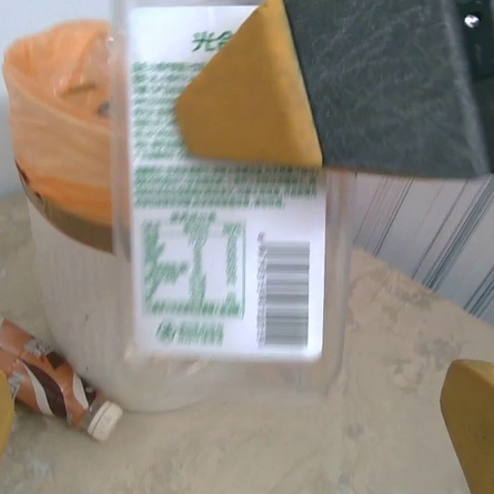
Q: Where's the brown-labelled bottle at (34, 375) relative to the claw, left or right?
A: left
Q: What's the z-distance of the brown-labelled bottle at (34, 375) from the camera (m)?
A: 0.38 m
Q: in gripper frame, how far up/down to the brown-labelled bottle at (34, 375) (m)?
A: 0.22 m down
